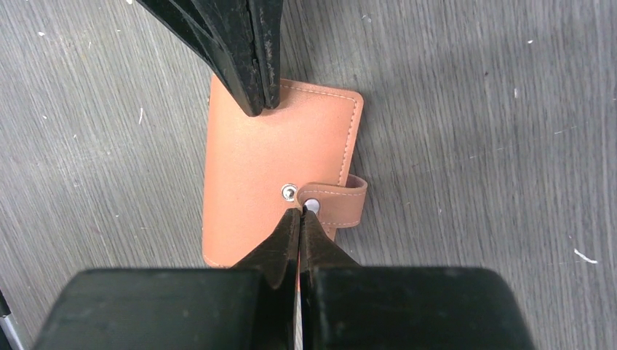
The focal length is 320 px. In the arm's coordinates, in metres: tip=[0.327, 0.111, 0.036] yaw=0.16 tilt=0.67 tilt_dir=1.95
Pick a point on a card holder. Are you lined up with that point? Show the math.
Card holder: pixel (279, 153)
Spot straight below the gripper: (307, 200)
Error right in the image ≈ -0.010 m
Error up in the image ≈ 0.029 m
Image right, in the arm's axes = (cos(yaw), sin(yaw)) = (cos(0.16), sin(0.16)) = (0.987, 0.159)
Image up, in the arm's axes = (-sin(yaw), cos(yaw)) = (-0.159, 0.987)
Move = error right × image right + error up × image up = -0.010 × (0.987, 0.159) + 0.029 × (-0.159, 0.987) = (-0.014, 0.027) m
New position = tip + move = (0.327, 0.111) + (-0.014, 0.027) = (0.313, 0.138) m
Distance to move = √((-0.014)² + 0.027²) = 0.030 m
Lined up (within 0.02 m)? 0.030 ≥ 0.02, so no
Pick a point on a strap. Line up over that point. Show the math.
Strap: pixel (341, 200)
Spot straight below the gripper: (307, 200)
Error right in the image ≈ 0.021 m
Error up in the image ≈ 0.009 m
Image right, in the arm's axes = (cos(yaw), sin(yaw)) = (cos(0.16), sin(0.16)) = (0.987, 0.159)
Image up, in the arm's axes = (-sin(yaw), cos(yaw)) = (-0.159, 0.987)
Move = error right × image right + error up × image up = 0.021 × (0.987, 0.159) + 0.009 × (-0.159, 0.987) = (0.019, 0.012) m
New position = tip + move = (0.327, 0.111) + (0.019, 0.012) = (0.346, 0.123) m
Distance to move = √(0.019² + 0.012²) = 0.022 m
Already lined up (within 0.02 m)? 0.022 ≥ 0.02, so no
